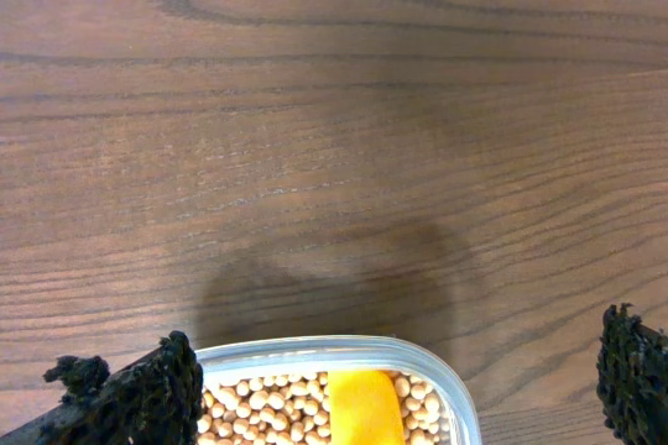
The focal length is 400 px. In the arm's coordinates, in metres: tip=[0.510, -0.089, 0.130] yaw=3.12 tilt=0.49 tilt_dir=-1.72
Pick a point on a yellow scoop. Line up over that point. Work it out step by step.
Yellow scoop: at (364, 402)
Where the gripper would land: (372, 294)
Error right in the image ≈ -0.004 m
Error up in the image ≈ -0.037 m
Image right, in the arm's axes = (cos(yaw), sin(yaw)) = (cos(3.12), sin(3.12)) = (-1.000, 0.022)
Image up, in the arm's axes = (-sin(yaw), cos(yaw)) = (-0.022, -1.000)
Move = error right × image right + error up × image up = -0.004 × (-1.000, 0.022) + (-0.037) × (-0.022, -1.000) = (0.005, 0.037) m
Goal = tip + move = (0.510, -0.089) + (0.005, 0.037) = (0.515, -0.052) m
Distance to move = √(0.005² + 0.037²) = 0.037 m
Lined up before moving (within 0.02 m)? 0.037 ≥ 0.02, so no
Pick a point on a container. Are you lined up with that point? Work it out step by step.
Container: at (329, 352)
Where the gripper would land: (372, 294)
Error right in the image ≈ -0.019 m
Error up in the image ≈ -0.014 m
Image right, in the arm's axes = (cos(yaw), sin(yaw)) = (cos(3.12), sin(3.12)) = (-1.000, 0.022)
Image up, in the arm's axes = (-sin(yaw), cos(yaw)) = (-0.022, -1.000)
Move = error right × image right + error up × image up = -0.019 × (-1.000, 0.022) + (-0.014) × (-0.022, -1.000) = (0.019, 0.014) m
Goal = tip + move = (0.510, -0.089) + (0.019, 0.014) = (0.529, -0.075) m
Distance to move = √(0.019² + 0.014²) = 0.024 m
Lined up (within 0.02 m)? 0.024 ≥ 0.02, so no
